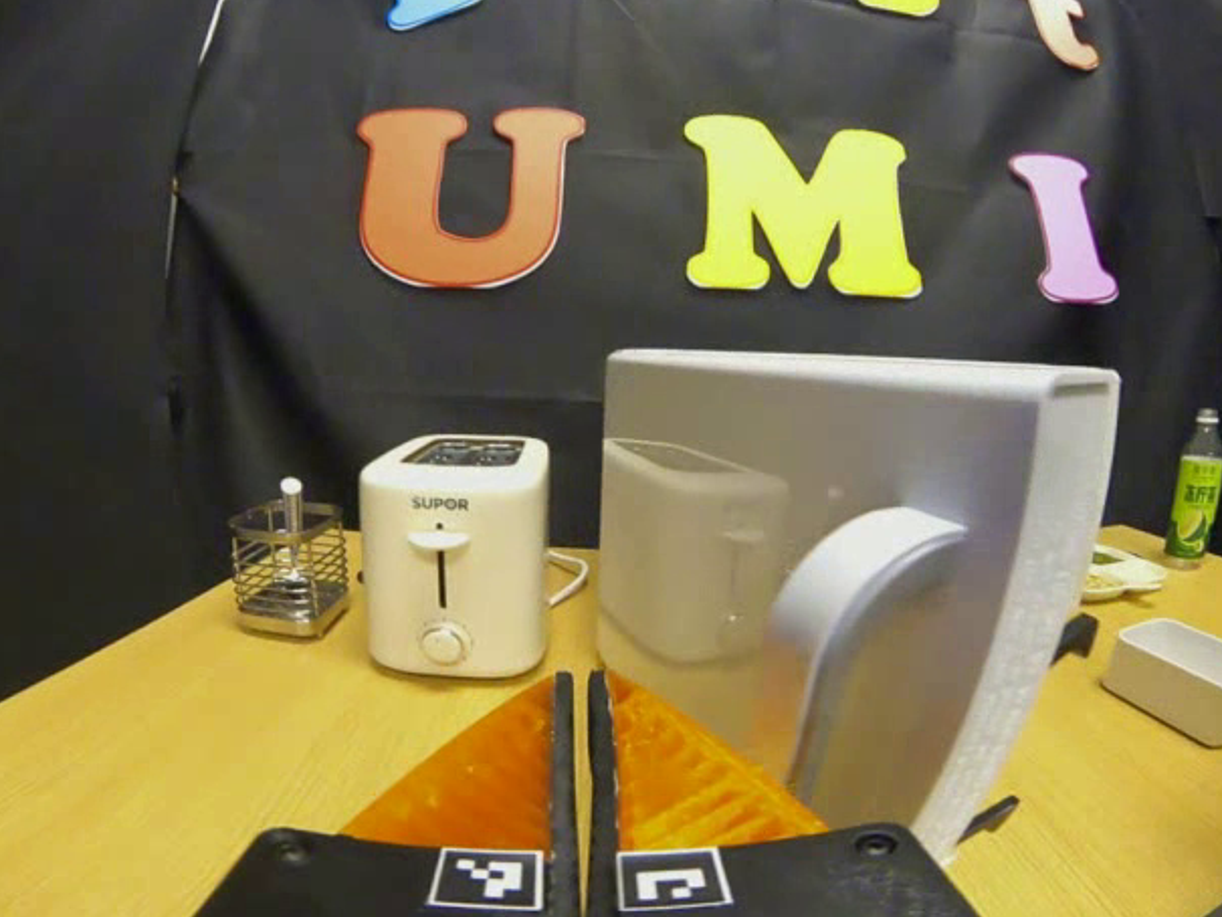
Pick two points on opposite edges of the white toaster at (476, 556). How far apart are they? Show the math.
Actual size ≈ 11.3 cm
Edge pixels: (361, 555), (545, 557)
Apparent size = √((545 - 361)² + (557 - 555)²) = 184 px
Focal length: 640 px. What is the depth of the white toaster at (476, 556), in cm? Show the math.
Depth = focal length × actual size / apparent size = 640 × 11.3 / 184 = 39.3 cm
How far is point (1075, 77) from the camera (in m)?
0.783
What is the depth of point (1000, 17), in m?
0.784
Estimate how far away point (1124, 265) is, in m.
0.772
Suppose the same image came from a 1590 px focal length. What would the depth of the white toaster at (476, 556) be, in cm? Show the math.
Depth = focal length × actual size / apparent size = 1590 × 11.3 / 184 = 97.6 cm
